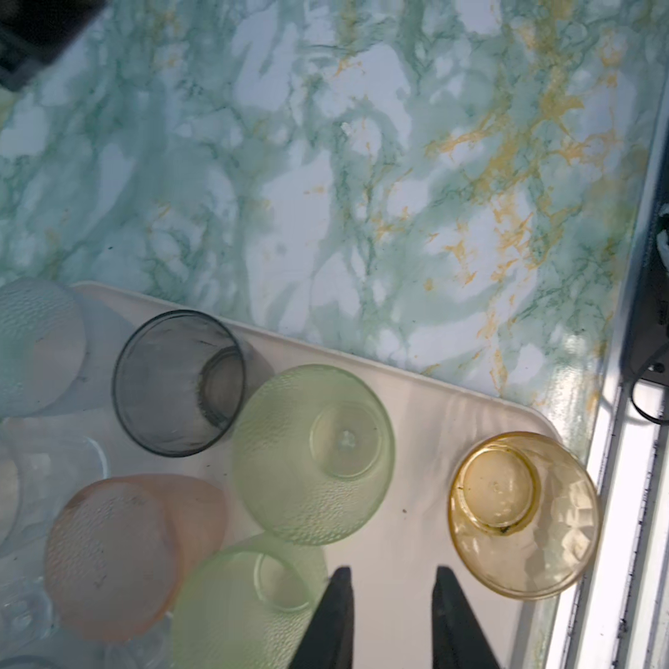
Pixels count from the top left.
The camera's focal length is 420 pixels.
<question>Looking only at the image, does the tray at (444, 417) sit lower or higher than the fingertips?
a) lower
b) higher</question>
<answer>b</answer>
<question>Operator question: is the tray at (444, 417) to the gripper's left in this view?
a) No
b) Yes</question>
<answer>a</answer>
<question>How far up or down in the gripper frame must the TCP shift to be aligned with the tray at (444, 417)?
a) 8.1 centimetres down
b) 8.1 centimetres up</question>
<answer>a</answer>
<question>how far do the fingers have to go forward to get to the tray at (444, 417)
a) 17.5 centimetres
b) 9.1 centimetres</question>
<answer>a</answer>
